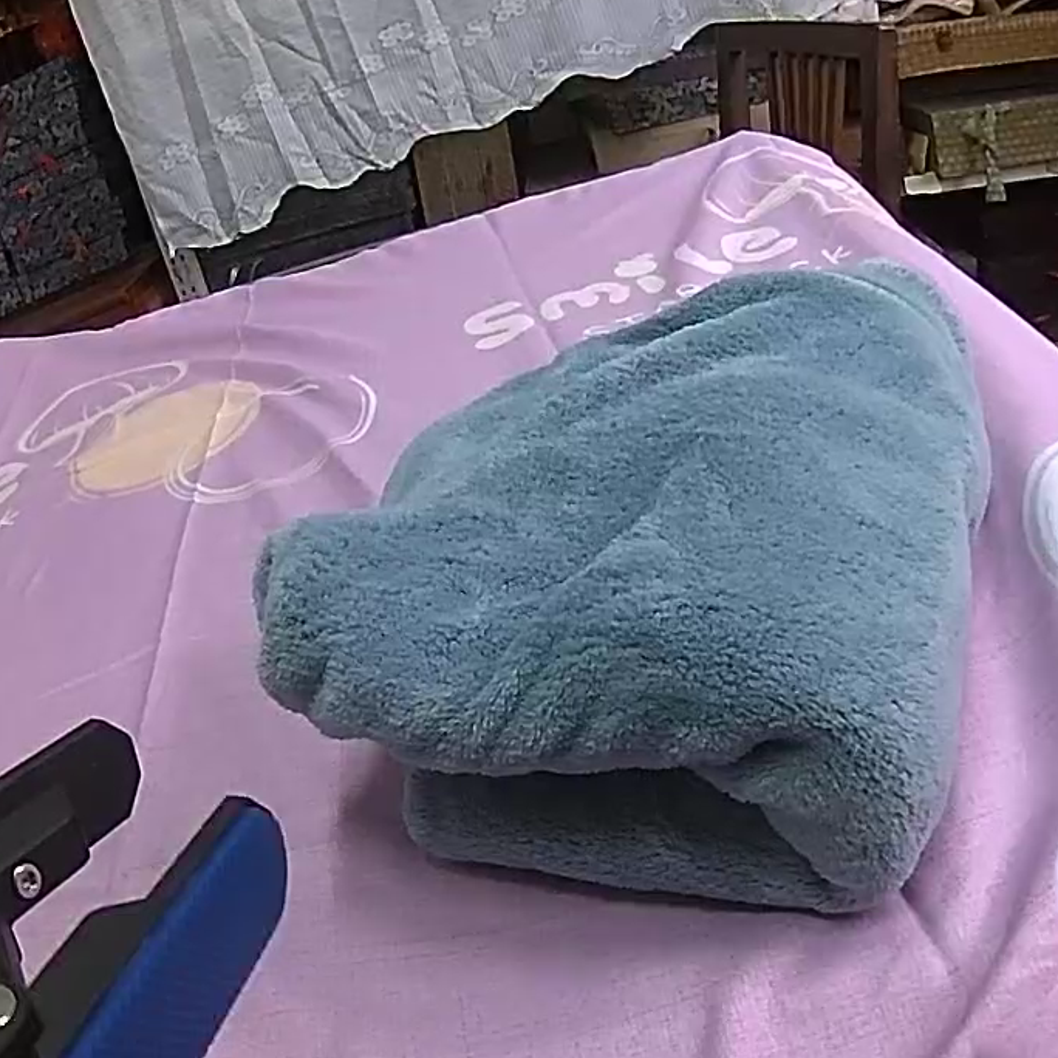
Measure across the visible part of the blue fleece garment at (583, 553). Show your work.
True size ≈ 19.2 cm
Opposite edges: (300, 519), (968, 601)
Size in pixels = √((968 − 300)² + (601 − 519)²) = 673 px
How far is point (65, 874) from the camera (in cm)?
12.1
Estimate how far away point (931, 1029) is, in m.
0.198
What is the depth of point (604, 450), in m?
0.287
